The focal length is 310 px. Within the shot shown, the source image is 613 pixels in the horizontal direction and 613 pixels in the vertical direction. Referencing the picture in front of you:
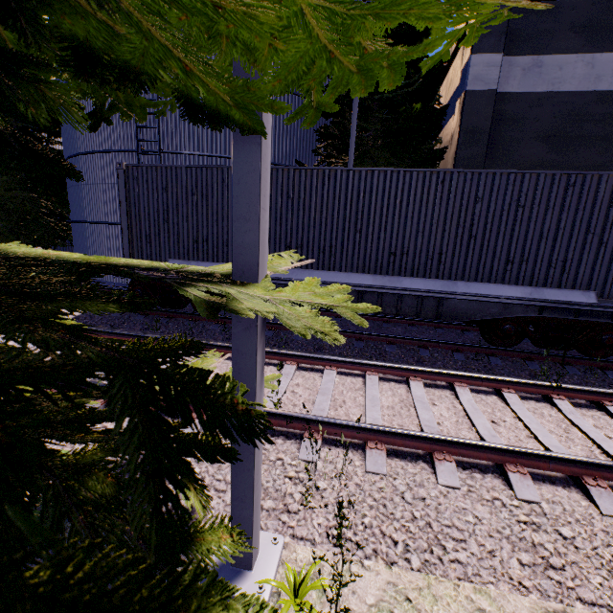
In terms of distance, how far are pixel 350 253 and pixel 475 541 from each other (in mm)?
5782

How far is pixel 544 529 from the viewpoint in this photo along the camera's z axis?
288cm

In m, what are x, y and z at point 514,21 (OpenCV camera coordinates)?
(6.51, -8.90, 9.58)

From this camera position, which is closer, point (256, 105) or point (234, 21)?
point (234, 21)

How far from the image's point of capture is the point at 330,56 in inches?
45.6

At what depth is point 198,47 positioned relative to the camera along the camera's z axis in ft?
7.27

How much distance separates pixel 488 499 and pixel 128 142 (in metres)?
16.6

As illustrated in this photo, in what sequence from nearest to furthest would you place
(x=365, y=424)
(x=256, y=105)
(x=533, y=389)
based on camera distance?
(x=256, y=105) < (x=365, y=424) < (x=533, y=389)

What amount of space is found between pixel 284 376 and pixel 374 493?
2676 millimetres

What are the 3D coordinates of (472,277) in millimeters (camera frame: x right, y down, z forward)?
(3793, -667, 6996)

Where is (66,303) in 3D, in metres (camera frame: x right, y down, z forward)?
(-0.81, -0.01, 1.04)

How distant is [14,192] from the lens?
56.0ft

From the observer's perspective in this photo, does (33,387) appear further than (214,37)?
No

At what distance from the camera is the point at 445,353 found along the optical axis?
24.0ft

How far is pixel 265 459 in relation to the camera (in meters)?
3.53

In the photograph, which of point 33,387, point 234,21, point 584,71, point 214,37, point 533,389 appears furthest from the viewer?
point 584,71

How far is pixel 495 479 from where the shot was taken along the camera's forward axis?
341 centimetres

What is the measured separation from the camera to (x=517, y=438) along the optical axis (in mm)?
4211

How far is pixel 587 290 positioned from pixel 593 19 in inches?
359

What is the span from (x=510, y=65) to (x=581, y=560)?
12.9 metres

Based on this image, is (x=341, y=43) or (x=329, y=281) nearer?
(x=341, y=43)

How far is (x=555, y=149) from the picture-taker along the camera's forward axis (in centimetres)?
1007

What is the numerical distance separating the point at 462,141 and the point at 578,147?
3617 millimetres
